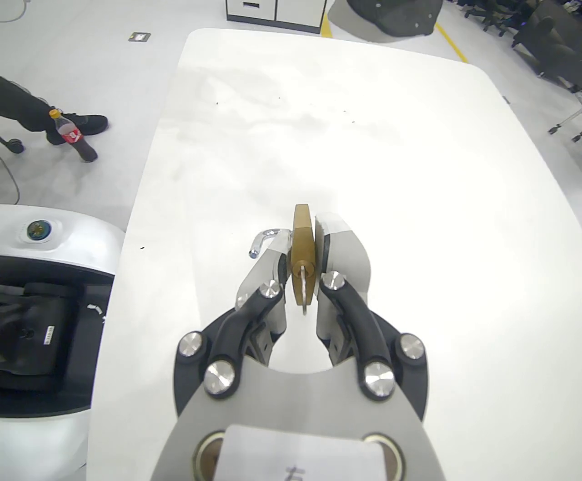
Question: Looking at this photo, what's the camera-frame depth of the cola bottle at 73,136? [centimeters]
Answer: 79.5 cm.

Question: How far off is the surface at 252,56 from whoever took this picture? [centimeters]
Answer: 33.3 cm.

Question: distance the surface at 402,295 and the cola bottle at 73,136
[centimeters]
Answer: 122.8 cm.

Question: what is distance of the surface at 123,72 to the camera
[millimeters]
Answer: 1183 mm.

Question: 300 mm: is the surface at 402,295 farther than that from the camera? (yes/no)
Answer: No.

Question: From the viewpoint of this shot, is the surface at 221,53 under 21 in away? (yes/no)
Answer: Yes.

